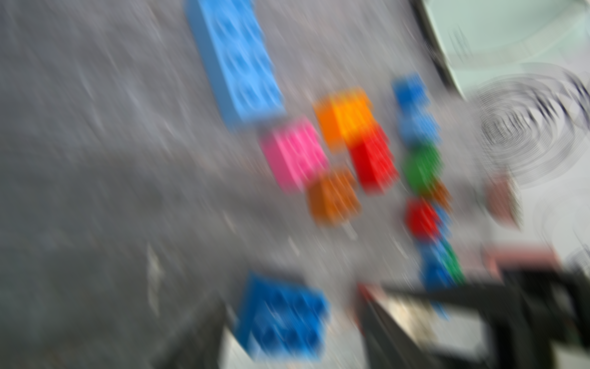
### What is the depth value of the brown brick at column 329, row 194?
14.4 centimeters

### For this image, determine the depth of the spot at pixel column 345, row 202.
15.2 centimeters

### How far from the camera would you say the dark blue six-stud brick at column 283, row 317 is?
11.0 centimeters

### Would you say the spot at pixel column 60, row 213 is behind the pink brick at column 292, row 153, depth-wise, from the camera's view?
nope

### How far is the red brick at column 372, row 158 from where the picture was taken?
18.4 centimeters

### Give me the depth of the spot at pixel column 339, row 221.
17.6 centimeters

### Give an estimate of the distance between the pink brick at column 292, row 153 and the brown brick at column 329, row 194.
4.0 centimeters

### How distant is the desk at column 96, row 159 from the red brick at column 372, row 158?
18.2 centimeters

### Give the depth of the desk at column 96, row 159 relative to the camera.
8.5 centimeters

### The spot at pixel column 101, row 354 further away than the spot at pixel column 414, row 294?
nope

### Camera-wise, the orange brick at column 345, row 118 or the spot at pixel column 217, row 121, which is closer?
the spot at pixel column 217, row 121

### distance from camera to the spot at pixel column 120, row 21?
9.5 centimeters

